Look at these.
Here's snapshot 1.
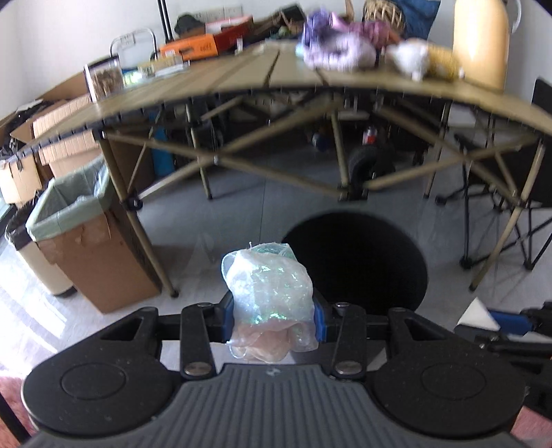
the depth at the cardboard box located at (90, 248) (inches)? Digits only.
17.9

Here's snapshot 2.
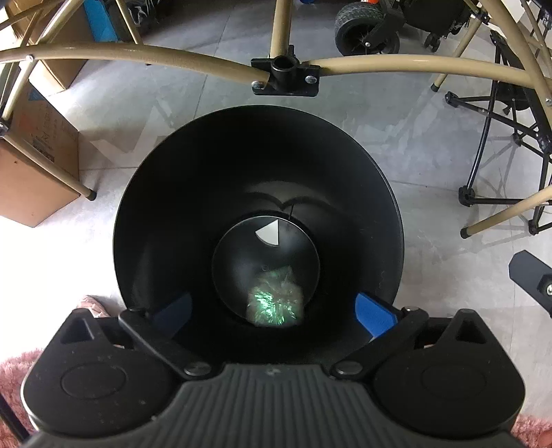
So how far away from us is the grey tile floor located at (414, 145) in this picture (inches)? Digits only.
19.7

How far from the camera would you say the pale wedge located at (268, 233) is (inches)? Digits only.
17.0

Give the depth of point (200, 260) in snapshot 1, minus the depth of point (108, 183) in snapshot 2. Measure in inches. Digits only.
9.8

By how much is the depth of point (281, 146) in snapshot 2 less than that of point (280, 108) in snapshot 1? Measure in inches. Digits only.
21.9

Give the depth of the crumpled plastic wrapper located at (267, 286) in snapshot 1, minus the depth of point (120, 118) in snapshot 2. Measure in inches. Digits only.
-15.6

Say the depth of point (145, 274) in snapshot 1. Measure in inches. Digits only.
22.6

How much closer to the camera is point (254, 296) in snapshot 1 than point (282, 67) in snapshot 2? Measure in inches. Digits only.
1.5

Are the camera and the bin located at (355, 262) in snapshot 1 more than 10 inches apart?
yep

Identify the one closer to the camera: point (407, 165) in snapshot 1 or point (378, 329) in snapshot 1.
point (378, 329) in snapshot 1

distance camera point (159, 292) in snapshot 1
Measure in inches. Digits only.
25.1

